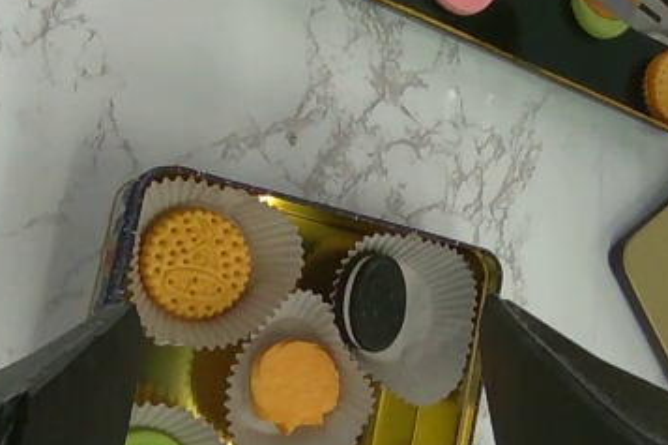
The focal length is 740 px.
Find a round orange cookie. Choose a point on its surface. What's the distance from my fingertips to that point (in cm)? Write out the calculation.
Where the fingertips would meet: at (305, 321), depth ≈ 14.9 cm
Round orange cookie: at (193, 262), depth ≈ 31.5 cm
Ahead = object depth − fingertip depth = 31.5 − 14.9 = 16.6 cm
Right of the fingertips ≈ -5.0 cm
Down from the fingertips ≈ -0.4 cm
Total distance = √(ahead² + right² + down²) = √(16.6² + (-5.0)² + (-0.4)²) = 17.3 cm
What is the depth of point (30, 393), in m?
0.095
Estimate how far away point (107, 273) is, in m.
0.278
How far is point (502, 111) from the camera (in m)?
0.409
